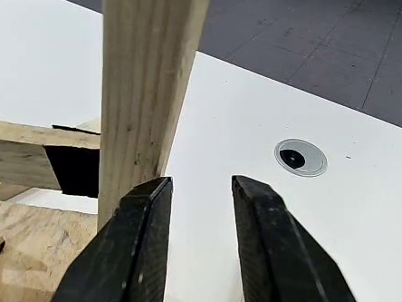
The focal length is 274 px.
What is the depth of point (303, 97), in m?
0.387
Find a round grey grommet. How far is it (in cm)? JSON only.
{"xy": [299, 158], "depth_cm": 31.0}
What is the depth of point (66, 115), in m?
0.325
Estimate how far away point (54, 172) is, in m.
0.115
